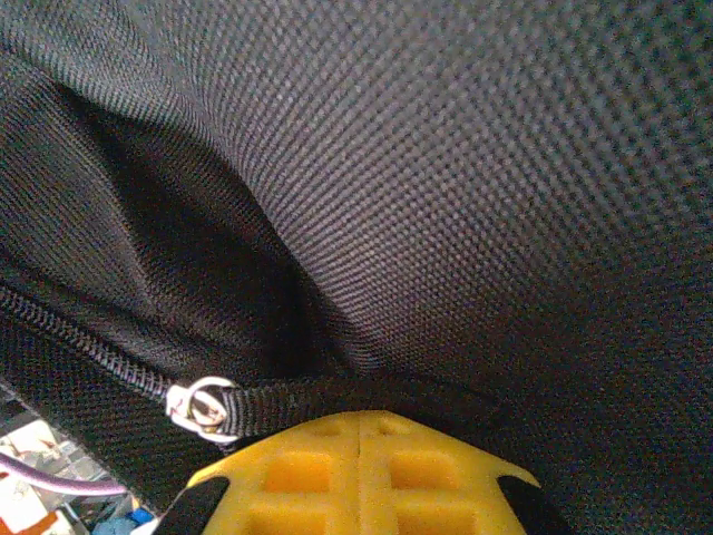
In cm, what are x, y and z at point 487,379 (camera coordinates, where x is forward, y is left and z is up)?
(8.8, -2.6, -2.3)

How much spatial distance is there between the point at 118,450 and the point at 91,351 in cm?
2.0

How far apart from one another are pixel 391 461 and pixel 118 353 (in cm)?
5.6

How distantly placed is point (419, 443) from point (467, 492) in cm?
1.4

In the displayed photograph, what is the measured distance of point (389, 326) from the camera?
0.277 ft

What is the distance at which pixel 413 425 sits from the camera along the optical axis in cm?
8.0

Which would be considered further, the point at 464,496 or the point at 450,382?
the point at 450,382

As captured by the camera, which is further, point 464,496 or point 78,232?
point 78,232

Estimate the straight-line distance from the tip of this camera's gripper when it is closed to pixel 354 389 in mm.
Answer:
14

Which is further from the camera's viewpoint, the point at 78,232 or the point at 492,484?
the point at 78,232

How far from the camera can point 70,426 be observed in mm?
80

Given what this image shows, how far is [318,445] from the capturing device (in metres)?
0.07

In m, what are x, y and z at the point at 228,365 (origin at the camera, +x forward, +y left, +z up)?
(0.088, 0.027, -0.021)

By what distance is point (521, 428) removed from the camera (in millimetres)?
93

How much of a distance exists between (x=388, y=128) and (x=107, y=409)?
7.5cm

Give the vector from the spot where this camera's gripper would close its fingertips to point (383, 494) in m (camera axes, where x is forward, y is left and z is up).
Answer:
(-0.034, -0.003, 0.004)

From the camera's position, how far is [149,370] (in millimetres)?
83

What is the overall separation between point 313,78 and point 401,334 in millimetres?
49

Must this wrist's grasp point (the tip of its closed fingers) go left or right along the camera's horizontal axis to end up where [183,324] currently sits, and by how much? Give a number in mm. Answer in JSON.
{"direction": "left", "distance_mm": 36}

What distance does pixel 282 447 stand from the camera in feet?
0.24

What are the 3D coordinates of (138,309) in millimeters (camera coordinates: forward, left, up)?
(86, 44, -9)

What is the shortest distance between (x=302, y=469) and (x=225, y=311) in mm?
35

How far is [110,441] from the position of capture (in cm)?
8.3

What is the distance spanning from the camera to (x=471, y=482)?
0.06m
